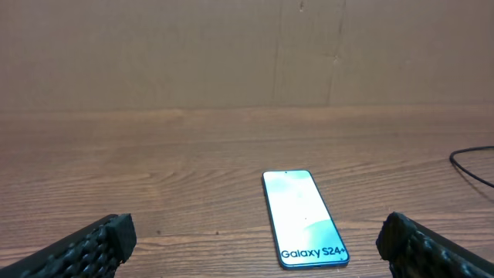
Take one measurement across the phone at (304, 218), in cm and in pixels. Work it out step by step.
True size ≈ 7.7 cm
Endpoints: (271, 226), (329, 213)
Size in the image = √((329 - 271)² + (226 - 213)²) = 59 px
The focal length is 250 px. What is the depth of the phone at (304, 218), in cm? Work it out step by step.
Depth = focal length · true size / size in the image = 250 · 7.7 / 59 = 32.6 cm
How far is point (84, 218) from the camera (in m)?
0.31
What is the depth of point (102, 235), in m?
0.08
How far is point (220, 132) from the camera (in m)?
0.51
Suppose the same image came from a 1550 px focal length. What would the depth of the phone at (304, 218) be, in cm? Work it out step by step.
Depth = focal length · true size / size in the image = 1550 · 7.7 / 59 = 202.3 cm
